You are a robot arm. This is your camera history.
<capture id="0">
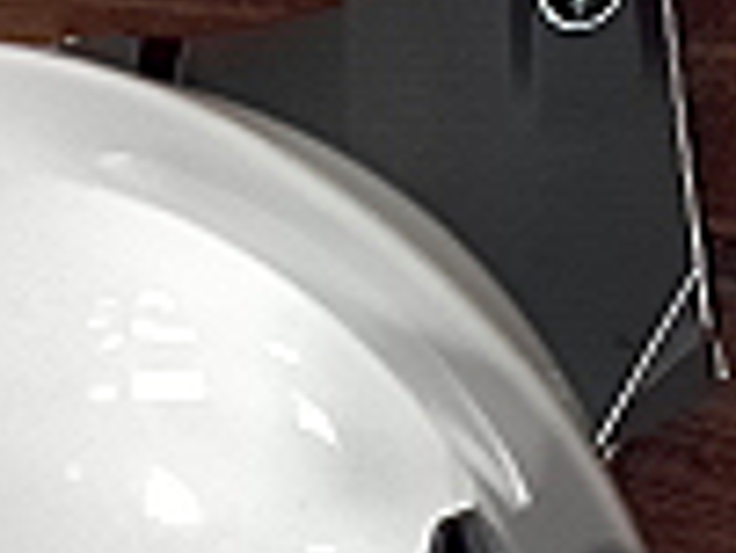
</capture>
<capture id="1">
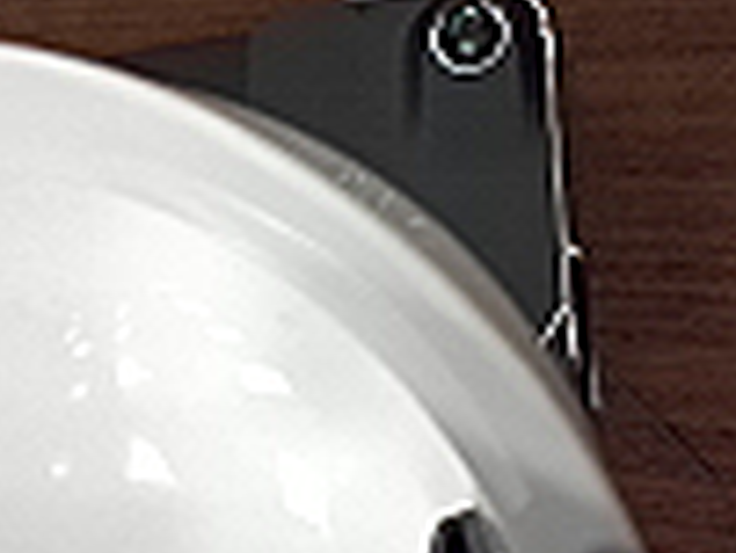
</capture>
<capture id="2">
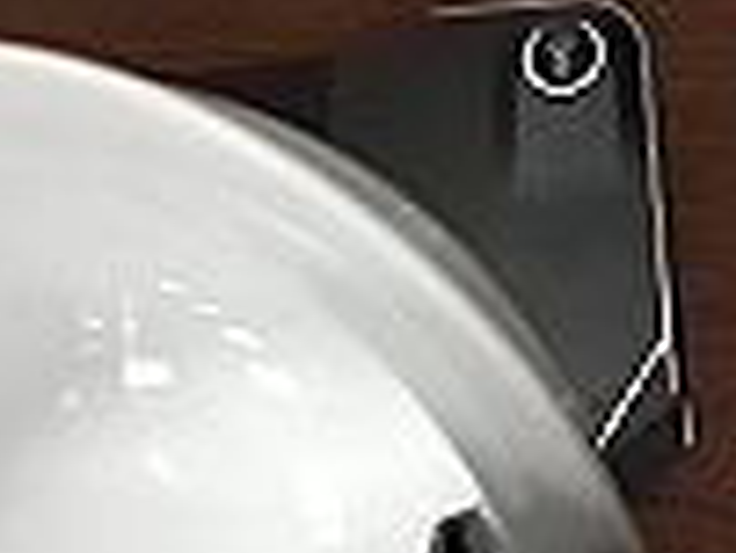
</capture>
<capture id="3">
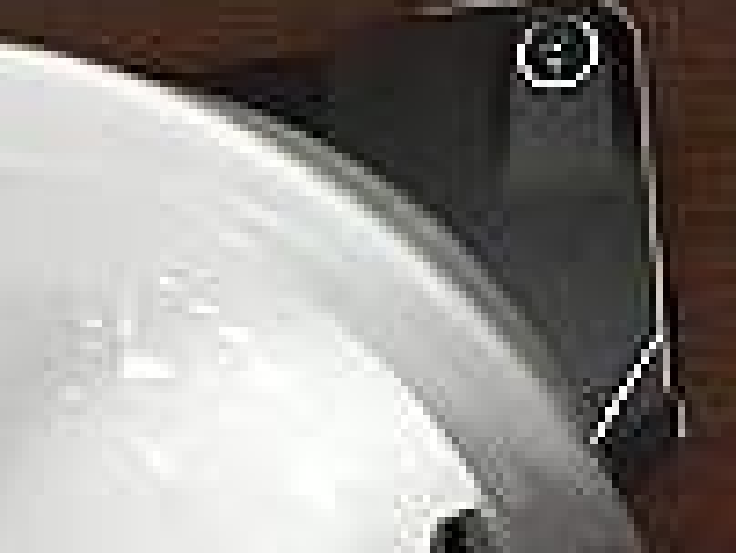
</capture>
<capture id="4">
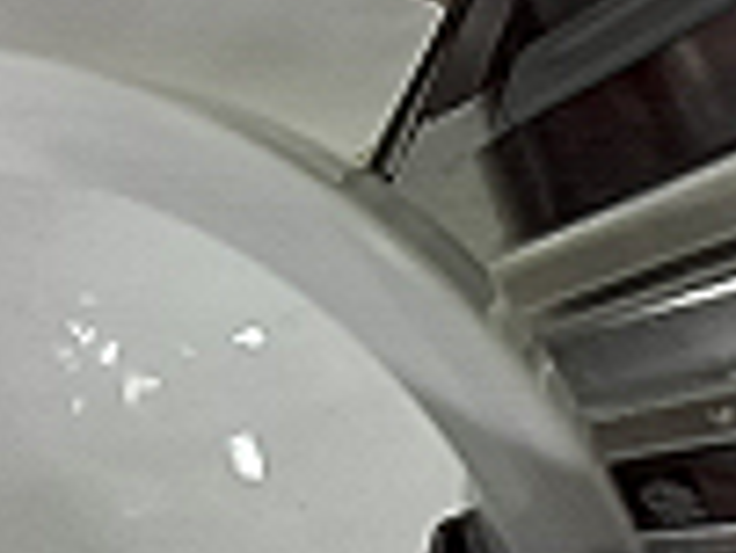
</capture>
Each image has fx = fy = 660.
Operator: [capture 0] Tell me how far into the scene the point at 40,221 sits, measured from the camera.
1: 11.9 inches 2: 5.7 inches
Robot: 2
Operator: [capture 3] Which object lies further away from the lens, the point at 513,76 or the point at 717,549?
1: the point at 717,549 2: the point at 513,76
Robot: 1
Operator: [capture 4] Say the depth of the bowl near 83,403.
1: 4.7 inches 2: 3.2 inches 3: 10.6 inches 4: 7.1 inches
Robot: 4
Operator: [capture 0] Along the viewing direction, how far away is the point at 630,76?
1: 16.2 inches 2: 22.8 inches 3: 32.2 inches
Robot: 1
